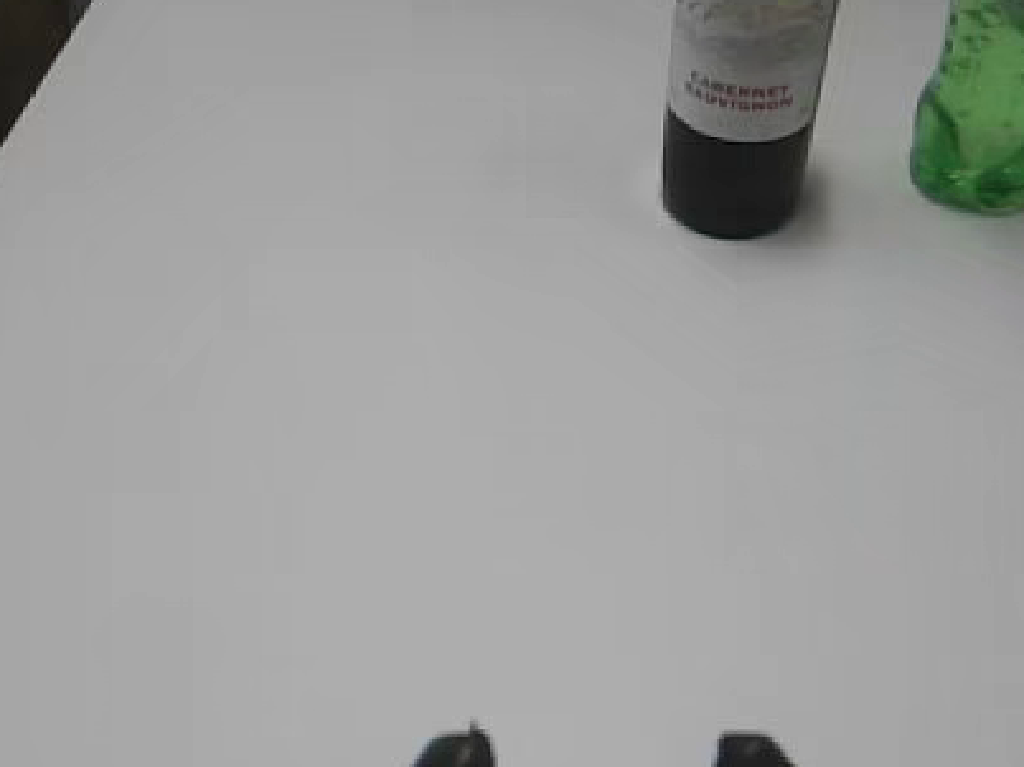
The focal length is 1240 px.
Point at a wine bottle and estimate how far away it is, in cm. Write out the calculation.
Position in the image: (745, 64)
Edges: (668, 70), (823, 86)
Size in the image = √((823 − 668)² + (86 − 70)²) = 156 px
True size ≈ 6.0 cm
Distance = focal length × true size ÷ size in the image = 1240 × 6.0 ÷ 156 = 47.7 cm
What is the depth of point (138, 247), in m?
0.533
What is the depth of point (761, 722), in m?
0.382
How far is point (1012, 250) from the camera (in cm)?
52.6
